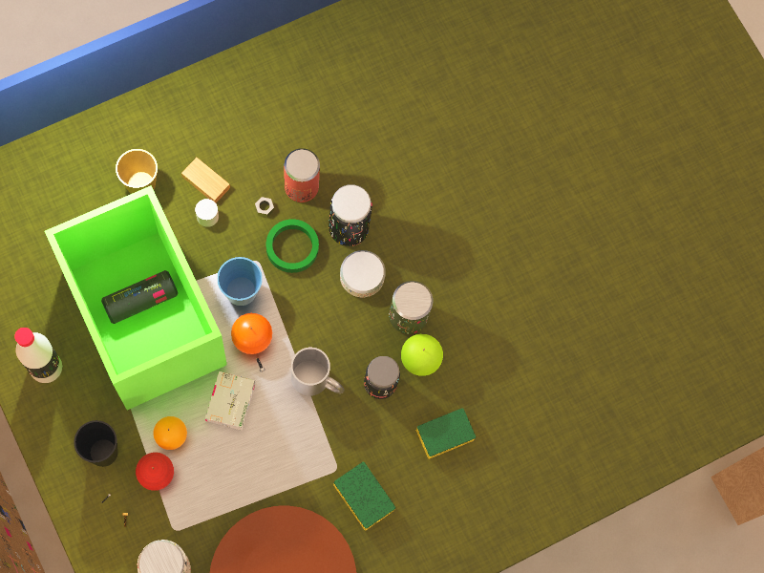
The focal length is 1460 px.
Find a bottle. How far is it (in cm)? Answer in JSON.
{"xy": [37, 355], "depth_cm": 252.1}
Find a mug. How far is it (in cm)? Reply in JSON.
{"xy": [312, 372], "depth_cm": 270.2}
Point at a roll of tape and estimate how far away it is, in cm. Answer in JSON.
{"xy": [298, 226], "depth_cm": 276.5}
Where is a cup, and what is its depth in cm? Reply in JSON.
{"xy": [240, 280], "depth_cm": 274.4}
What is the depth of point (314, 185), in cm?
273.7
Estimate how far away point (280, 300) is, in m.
2.742
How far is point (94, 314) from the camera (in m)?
2.710
